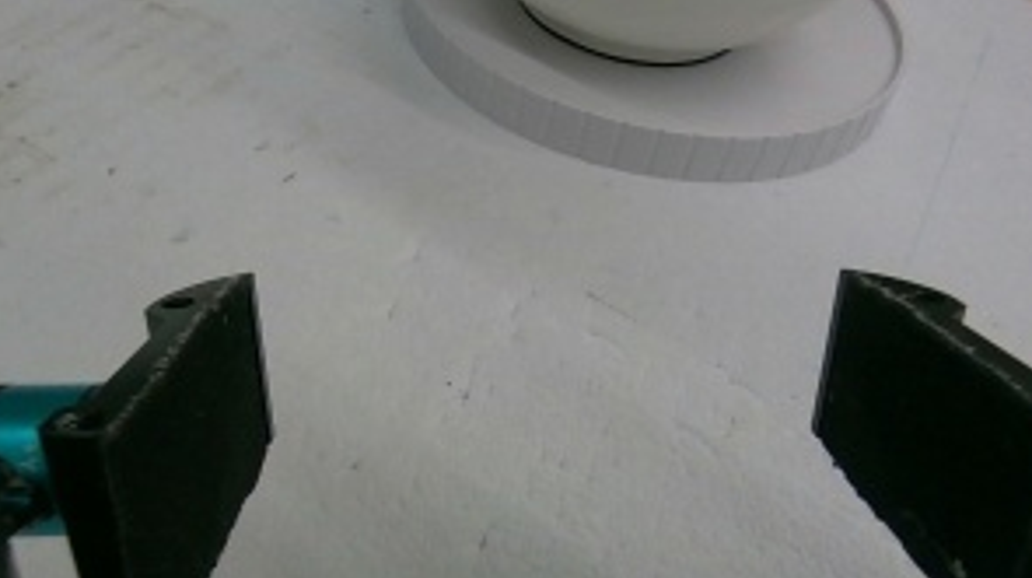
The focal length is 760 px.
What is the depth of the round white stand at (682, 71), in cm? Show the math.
True size ≈ 14.5 cm
Edges: (414, 44), (891, 93)
Size in the image = √((891 - 414)² + (93 - 44)²) = 480 px
Depth = focal length · true size / size in the image = 760 · 14.5 / 480 = 23.0 cm
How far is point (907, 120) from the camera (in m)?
0.245
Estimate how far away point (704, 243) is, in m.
0.197
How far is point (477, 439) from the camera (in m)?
0.154
